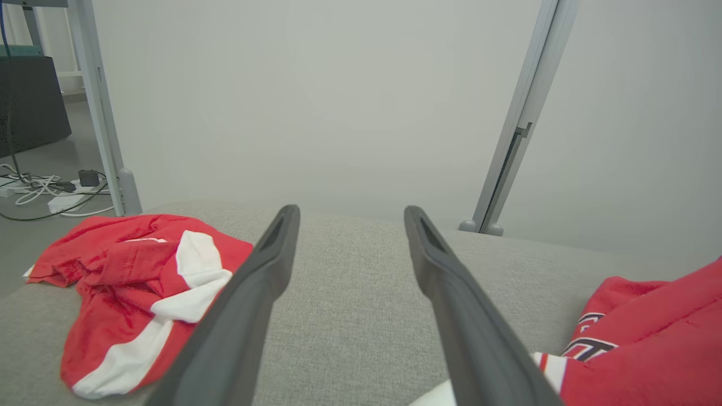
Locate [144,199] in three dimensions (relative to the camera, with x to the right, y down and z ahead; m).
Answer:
(-0.642, 0.005, 0.804)

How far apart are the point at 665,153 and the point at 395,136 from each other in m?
0.61

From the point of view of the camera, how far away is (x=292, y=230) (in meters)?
0.09

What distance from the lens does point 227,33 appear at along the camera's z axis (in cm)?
59.0

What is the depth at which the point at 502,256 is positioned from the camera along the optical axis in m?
0.37

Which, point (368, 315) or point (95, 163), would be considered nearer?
point (368, 315)

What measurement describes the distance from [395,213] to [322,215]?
0.34 metres

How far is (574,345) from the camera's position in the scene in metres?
0.21

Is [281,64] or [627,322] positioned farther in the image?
[281,64]

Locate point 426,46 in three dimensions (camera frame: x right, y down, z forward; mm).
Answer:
(134, -312, 565)

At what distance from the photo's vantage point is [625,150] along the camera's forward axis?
602 millimetres

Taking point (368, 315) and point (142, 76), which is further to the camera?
point (142, 76)

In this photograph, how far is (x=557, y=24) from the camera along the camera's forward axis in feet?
1.72

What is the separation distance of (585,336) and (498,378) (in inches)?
9.30

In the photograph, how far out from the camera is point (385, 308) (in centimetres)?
25.9

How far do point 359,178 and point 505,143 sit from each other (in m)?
0.35

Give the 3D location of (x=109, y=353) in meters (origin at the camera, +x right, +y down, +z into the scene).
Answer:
(-0.165, 0.102, 0.172)

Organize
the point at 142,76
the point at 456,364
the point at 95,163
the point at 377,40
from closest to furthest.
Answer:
the point at 456,364 < the point at 377,40 < the point at 142,76 < the point at 95,163

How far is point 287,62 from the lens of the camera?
1.979 ft

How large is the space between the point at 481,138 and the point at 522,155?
10.6 centimetres

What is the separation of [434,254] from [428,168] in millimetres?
613

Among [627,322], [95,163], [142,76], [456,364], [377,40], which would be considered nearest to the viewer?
[456,364]

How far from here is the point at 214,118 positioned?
673 millimetres
